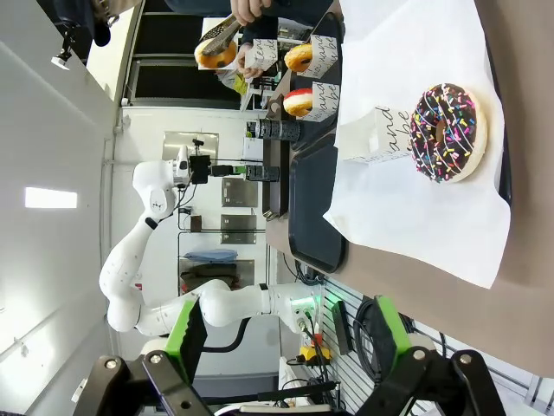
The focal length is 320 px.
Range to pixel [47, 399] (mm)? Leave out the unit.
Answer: 1874
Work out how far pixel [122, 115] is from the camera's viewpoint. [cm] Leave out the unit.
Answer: 343.2
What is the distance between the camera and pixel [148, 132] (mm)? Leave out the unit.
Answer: 3503
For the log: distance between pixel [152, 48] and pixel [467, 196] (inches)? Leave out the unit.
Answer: 167.1
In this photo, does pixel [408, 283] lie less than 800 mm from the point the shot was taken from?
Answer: yes
